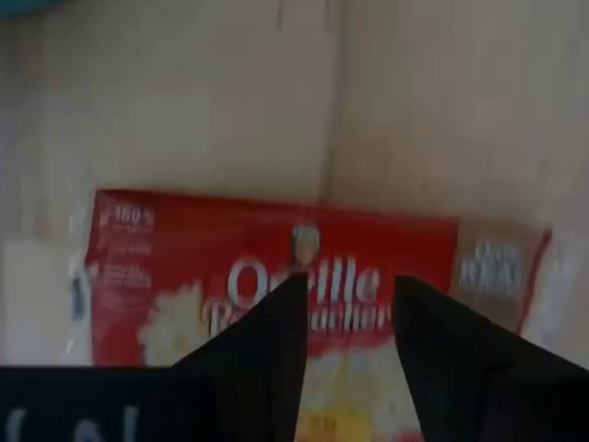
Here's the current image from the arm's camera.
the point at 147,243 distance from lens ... 13.4 cm
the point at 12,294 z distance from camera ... 17.0 cm
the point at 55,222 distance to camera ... 16.1 cm
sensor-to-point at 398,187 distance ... 13.7 cm
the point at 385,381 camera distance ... 13.7 cm
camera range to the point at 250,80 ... 13.8 cm
